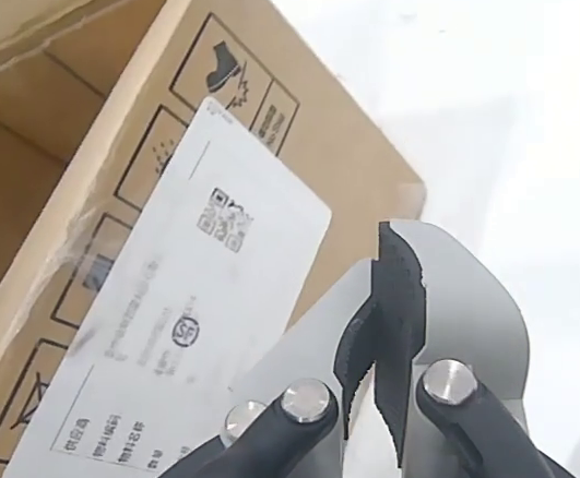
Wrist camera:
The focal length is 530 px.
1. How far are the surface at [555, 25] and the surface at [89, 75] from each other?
My estimate is 257 millimeters.
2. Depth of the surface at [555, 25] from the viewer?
Looks like 278 millimeters.
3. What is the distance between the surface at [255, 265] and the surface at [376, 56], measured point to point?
About 232 millimeters apart.
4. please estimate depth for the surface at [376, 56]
369 millimeters or so.
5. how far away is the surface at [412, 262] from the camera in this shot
The depth is 101 millimeters.
